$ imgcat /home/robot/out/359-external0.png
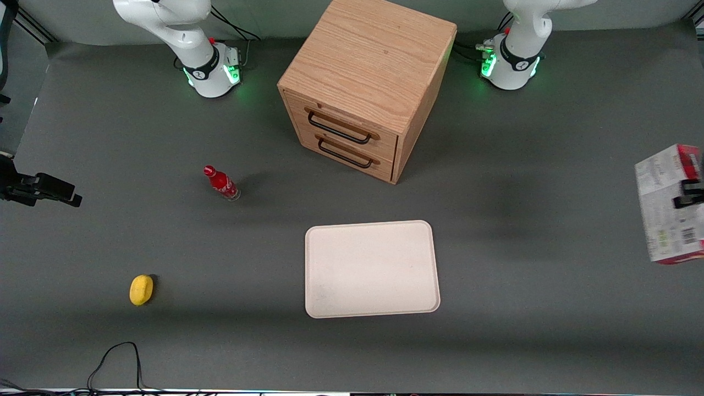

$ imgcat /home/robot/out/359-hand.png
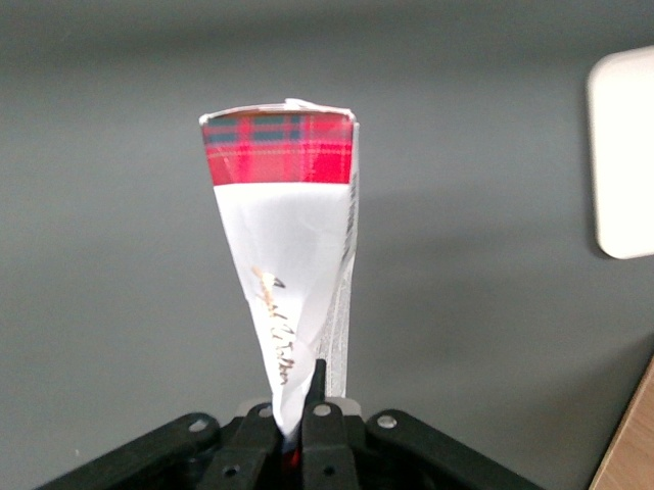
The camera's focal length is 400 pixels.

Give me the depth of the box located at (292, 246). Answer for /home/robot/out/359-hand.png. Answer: 4.2 inches
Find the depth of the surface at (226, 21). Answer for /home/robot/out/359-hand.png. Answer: 19.3 inches
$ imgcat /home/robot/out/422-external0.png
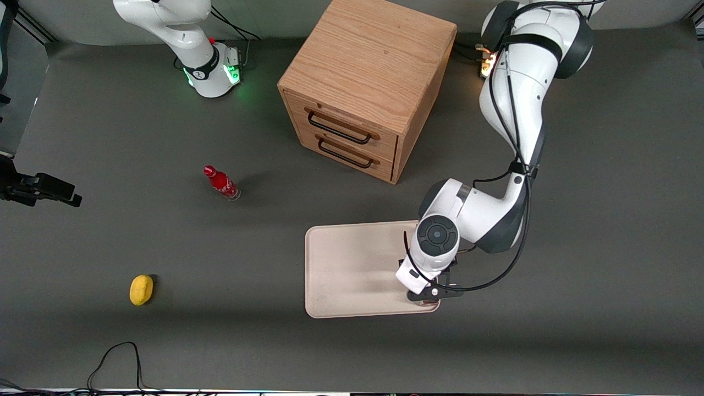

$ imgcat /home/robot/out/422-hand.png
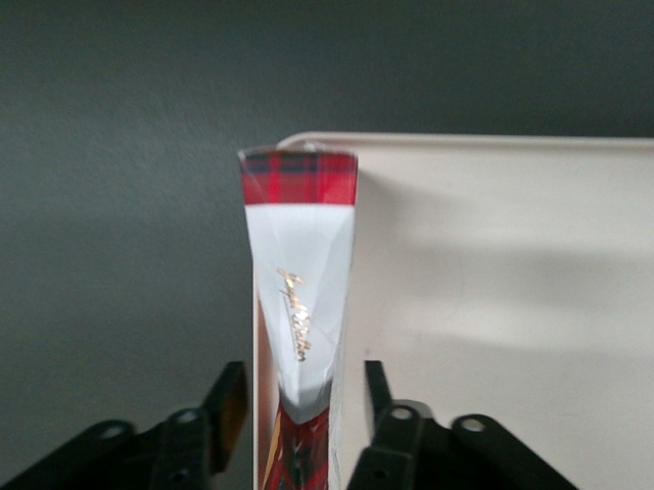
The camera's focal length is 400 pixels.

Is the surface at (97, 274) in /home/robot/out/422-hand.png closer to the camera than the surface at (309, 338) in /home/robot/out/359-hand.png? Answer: No
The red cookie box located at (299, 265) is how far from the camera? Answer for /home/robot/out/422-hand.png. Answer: 5.2 inches
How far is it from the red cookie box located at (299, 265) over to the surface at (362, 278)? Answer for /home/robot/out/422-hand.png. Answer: 4.4 inches
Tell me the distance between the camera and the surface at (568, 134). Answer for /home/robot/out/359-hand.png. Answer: 20.5 inches
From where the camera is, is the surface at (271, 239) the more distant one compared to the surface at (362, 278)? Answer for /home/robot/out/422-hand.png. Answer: No
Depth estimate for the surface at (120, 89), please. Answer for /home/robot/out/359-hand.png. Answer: 19.8 inches
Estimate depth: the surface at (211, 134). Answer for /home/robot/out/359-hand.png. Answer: 4.1 inches
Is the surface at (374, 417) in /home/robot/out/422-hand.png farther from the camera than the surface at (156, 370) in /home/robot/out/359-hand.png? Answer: No
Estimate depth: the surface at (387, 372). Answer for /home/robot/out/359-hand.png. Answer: 23.1 inches
